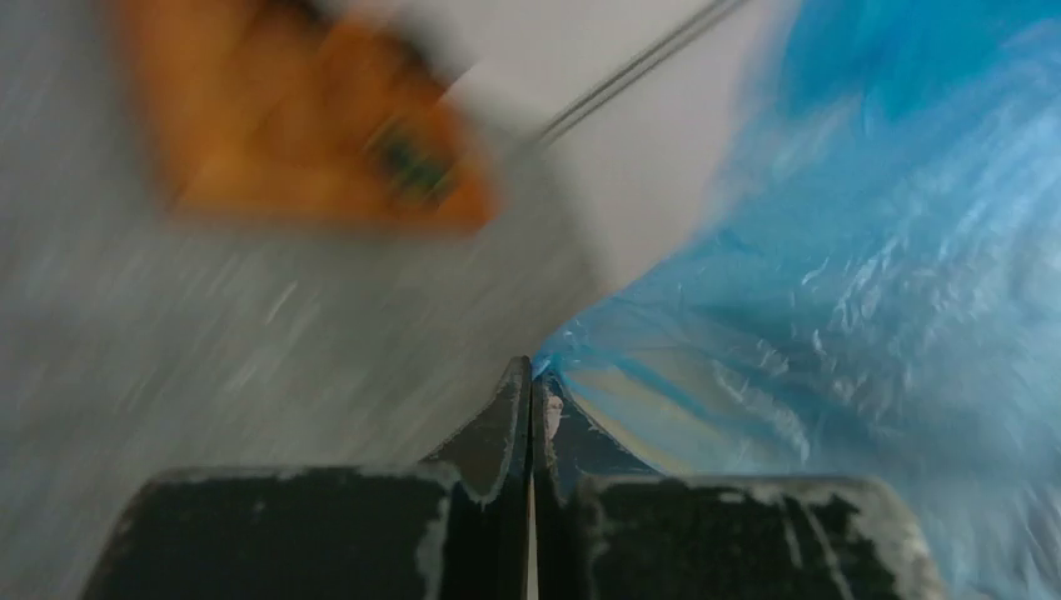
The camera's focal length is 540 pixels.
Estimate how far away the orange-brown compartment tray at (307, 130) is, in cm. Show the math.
True size ≈ 34.5 cm
Opposite edges: (142, 99), (460, 122)
Size in pixels = sqrt((460 - 142)^2 + (122 - 99)^2) = 319 px
Distance from the camera = focal length * true size / size in pixels = 540 * 34.5 / 319 = 58.4 cm
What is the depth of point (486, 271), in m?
0.70
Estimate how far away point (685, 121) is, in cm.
89.9
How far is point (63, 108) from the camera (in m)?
0.38
